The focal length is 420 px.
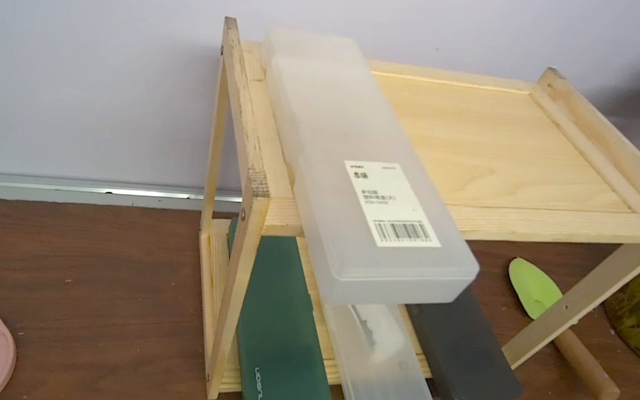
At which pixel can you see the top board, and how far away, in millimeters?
(491,146), 334 millimeters

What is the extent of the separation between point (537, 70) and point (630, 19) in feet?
0.310

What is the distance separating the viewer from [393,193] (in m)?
0.212

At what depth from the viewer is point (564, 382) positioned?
1.601ft

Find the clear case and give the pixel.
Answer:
(386, 391)

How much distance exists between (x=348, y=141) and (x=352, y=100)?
0.129 feet

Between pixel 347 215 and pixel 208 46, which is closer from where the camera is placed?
pixel 347 215

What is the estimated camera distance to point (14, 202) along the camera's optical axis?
16.66 inches

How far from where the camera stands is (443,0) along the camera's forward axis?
17.34 inches

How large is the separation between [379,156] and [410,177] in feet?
0.062

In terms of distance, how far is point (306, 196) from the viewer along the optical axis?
0.665 ft

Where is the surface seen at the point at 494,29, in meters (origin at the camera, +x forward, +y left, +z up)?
(0.474, -0.178, 0.165)

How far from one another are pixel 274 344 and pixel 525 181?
0.735 ft

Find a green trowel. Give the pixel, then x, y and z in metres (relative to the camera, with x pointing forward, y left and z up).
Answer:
(532, 286), at (0.561, -0.262, -0.102)

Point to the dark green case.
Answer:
(277, 338)

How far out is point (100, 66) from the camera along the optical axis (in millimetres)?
404

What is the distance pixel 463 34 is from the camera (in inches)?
18.53

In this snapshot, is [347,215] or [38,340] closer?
[347,215]

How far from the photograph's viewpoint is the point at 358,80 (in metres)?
0.278

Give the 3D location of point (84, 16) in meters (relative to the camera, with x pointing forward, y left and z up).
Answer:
(0.371, 0.217, 0.157)

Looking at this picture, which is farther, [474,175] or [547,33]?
[547,33]

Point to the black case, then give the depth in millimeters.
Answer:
(470, 352), 412 millimeters
